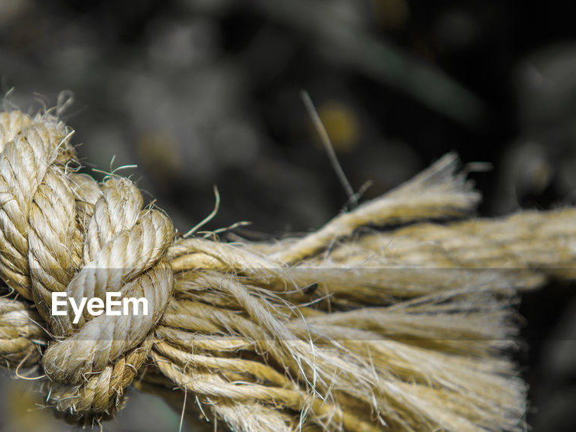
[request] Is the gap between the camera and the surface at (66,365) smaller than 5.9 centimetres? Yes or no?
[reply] no
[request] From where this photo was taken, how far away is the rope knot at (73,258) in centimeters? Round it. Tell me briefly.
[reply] I'd say 13 centimetres.
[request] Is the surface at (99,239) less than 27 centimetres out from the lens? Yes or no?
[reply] yes
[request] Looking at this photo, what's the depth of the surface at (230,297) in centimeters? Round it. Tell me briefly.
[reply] It's 14 centimetres away.
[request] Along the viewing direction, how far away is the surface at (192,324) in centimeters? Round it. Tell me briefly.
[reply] It's about 13 centimetres away.
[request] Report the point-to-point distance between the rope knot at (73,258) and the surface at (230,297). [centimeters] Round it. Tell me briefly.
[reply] Roughly 3 centimetres.
